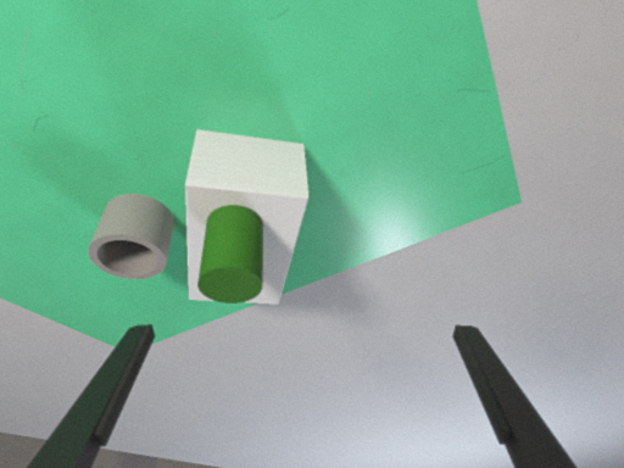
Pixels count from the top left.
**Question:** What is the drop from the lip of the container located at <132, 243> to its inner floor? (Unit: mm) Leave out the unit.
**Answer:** 28

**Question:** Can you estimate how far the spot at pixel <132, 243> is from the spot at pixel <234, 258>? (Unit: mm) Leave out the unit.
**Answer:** 111

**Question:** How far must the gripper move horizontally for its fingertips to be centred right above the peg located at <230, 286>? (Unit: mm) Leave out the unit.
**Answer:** 39

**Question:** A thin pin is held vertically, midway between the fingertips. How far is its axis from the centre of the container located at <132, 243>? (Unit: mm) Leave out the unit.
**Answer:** 108

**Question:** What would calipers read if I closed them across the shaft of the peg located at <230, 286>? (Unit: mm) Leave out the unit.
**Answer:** 26

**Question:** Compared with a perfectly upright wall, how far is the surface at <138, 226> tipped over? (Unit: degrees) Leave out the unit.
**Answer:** 1

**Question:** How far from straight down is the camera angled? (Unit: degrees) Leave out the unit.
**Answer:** 49

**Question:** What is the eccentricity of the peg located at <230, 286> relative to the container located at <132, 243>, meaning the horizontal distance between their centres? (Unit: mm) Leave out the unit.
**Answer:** 69

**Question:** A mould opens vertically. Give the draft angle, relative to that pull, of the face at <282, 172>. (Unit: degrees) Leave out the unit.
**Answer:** 0

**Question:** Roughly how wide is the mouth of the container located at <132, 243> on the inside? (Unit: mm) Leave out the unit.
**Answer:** 30

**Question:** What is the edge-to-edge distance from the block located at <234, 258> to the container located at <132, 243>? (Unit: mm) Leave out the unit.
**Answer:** 13

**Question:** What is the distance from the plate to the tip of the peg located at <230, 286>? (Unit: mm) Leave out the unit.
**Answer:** 34

